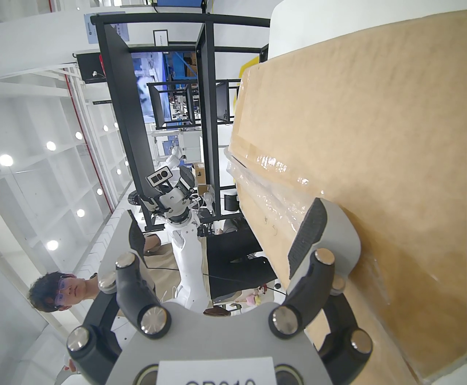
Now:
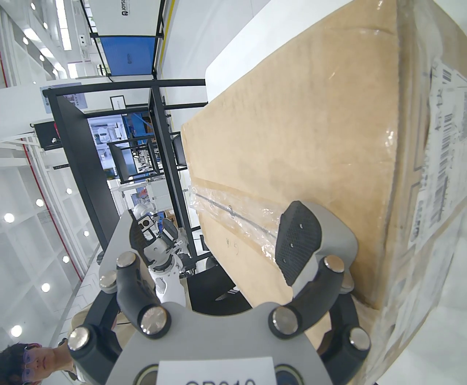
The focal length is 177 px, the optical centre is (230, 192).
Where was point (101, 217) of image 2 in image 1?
[138, 158]
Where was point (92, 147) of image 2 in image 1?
[134, 85]
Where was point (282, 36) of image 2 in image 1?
out of view
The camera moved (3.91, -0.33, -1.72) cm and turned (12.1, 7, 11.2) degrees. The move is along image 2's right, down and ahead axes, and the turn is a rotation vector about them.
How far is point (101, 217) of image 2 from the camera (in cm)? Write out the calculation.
Same point in image 1: (138, 158)
Lens distortion: small
Without the rotation = (138, 158) rotated by (-12.1, -7, -11.2) degrees = (108, 216)
Disparity in x = 108 - 101 = 7 px, too small to triangulate
Depth: about 68.7 cm
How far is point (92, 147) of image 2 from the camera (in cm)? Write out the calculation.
Same point in image 1: (134, 85)
Lens distortion: too large to triangulate
Depth: about 81.6 cm
